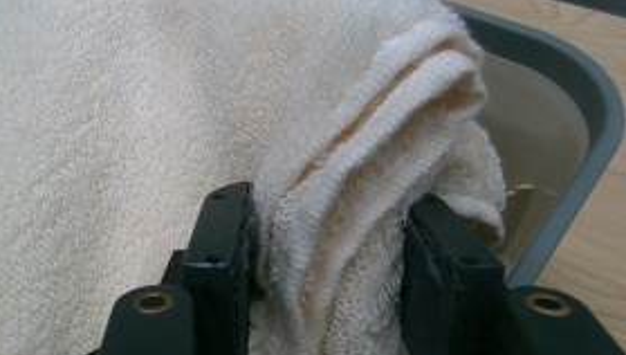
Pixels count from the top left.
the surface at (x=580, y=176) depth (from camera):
12.8cm
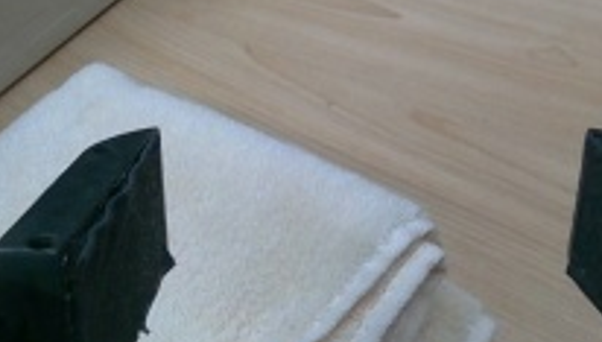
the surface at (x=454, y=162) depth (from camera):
23.9cm
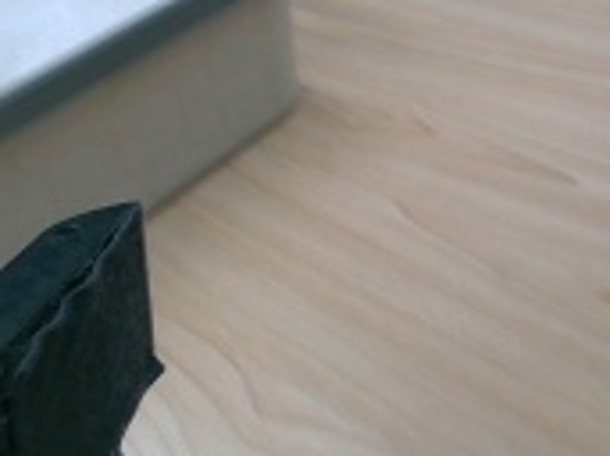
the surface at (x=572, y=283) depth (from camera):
27.2cm
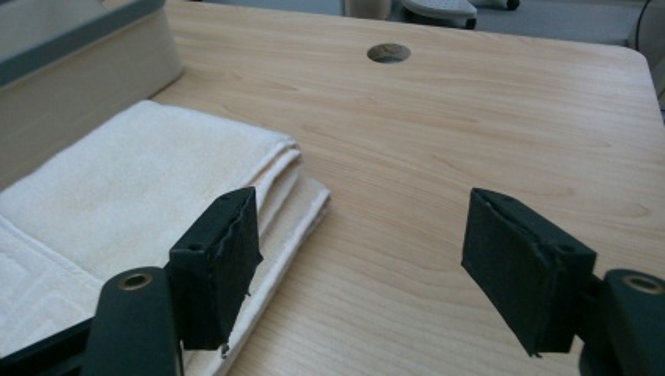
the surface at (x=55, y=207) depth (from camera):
18.6cm
